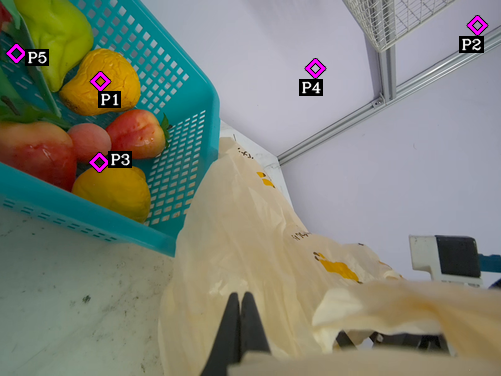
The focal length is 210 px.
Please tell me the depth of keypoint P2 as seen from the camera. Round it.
0.53 m.

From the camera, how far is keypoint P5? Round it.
0.20 m.

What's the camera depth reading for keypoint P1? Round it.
0.23 m.

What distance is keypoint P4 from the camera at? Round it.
0.51 m.

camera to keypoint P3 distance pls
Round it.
0.23 m.

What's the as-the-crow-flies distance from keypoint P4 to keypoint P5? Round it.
0.52 m.

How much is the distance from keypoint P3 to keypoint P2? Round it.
0.85 m.

